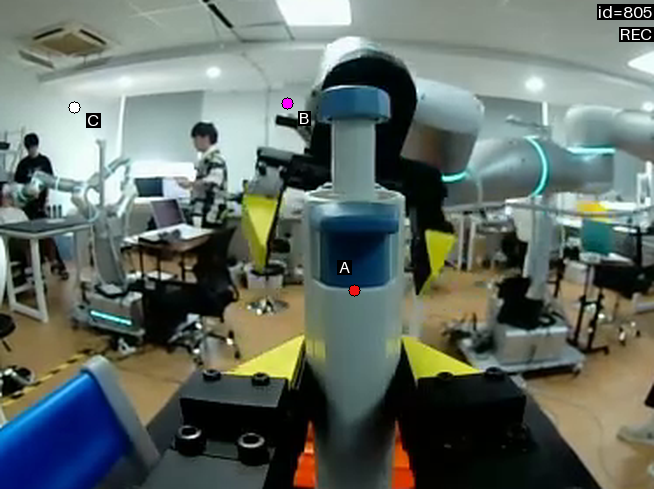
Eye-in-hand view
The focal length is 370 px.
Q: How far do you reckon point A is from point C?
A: The distance separating point A and point C is roughly 6.26m.
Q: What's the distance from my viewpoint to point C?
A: The distance between the lens and point C is 4.49m.
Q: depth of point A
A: The estimated depth of point A from the camera is 0.08m.
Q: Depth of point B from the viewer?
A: The depth of point B is 5.08m.
